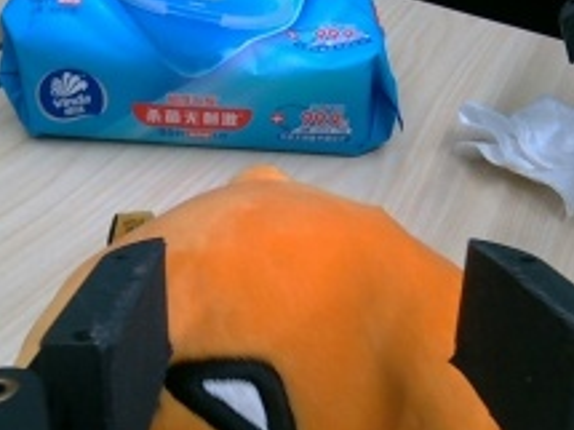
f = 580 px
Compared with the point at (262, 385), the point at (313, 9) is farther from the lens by 8.4 inches.
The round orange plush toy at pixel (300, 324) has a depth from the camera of 4.8 inches.
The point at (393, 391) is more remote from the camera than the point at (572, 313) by 2.0 inches.
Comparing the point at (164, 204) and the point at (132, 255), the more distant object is the point at (164, 204).
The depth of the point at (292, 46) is 11.4 inches.
